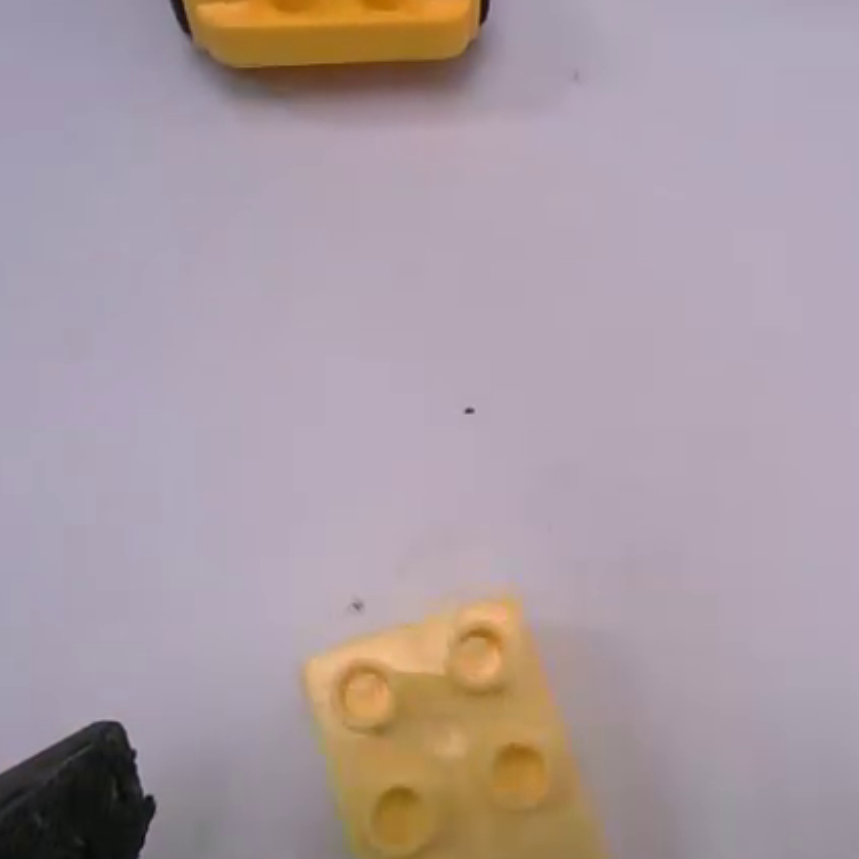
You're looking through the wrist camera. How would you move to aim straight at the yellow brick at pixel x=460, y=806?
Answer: left: 0.009 metres, then down: 0.013 metres
